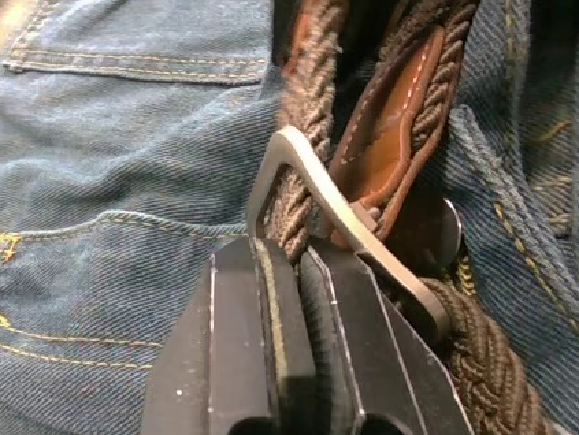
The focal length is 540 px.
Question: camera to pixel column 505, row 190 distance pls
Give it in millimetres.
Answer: about 105 mm

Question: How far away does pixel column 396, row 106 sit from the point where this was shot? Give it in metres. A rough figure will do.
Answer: about 0.10 m

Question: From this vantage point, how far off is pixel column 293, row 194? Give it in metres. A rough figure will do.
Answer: about 0.09 m

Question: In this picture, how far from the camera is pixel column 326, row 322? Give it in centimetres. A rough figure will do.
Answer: about 7 cm

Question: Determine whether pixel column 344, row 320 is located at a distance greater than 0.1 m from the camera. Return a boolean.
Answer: false

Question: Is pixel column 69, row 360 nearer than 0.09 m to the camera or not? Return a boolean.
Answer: false

